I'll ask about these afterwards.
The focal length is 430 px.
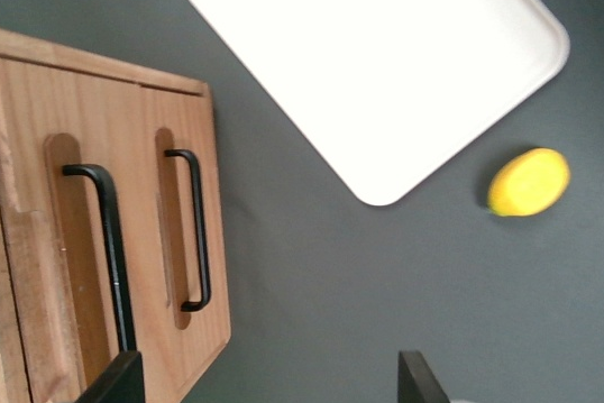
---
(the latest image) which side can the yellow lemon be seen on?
right
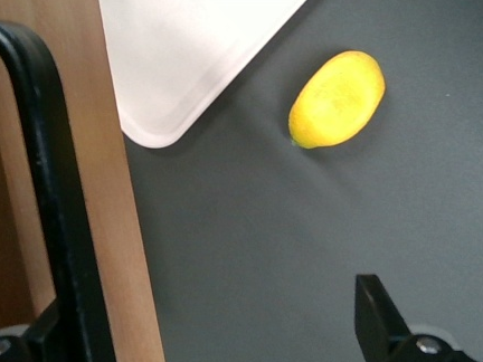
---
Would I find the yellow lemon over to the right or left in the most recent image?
right
